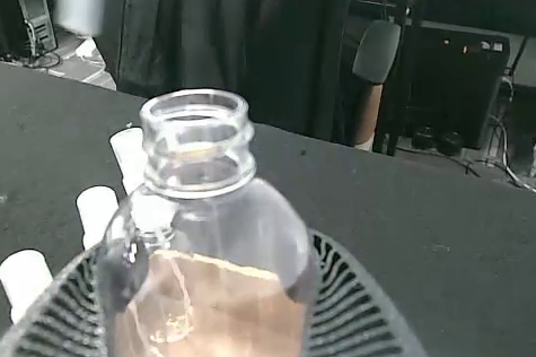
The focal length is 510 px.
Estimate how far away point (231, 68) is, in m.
0.675
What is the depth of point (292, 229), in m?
0.111
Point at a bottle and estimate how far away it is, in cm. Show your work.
Location: (209, 272)
Opposite edges: (104, 257), (315, 257)
Size in the image = 315 - 104 = 211 px
Physical size ≈ 4.5 cm
Depth = focal length × physical size / size in the image = 510 × 4.5 / 211 = 10.9 cm
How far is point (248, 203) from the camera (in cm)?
10.6
